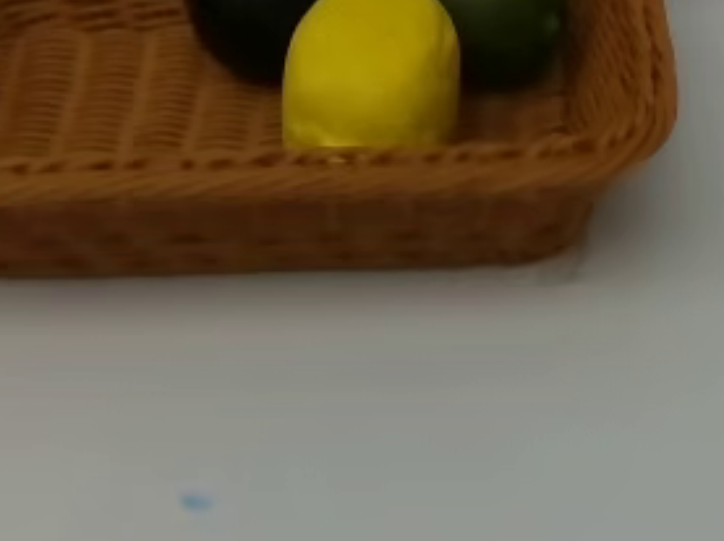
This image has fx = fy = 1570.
[INFO] pixel (435, 40) distance to camera: 21.3 inches.
[INFO] farther from lens, pixel (90, 445) or pixel (131, 14): Pixel (131, 14).
[INFO] pixel (84, 445) observed depth: 19.8 inches.
[INFO] larger camera distance pixel (3, 367) or pixel (720, 84): Pixel (720, 84).
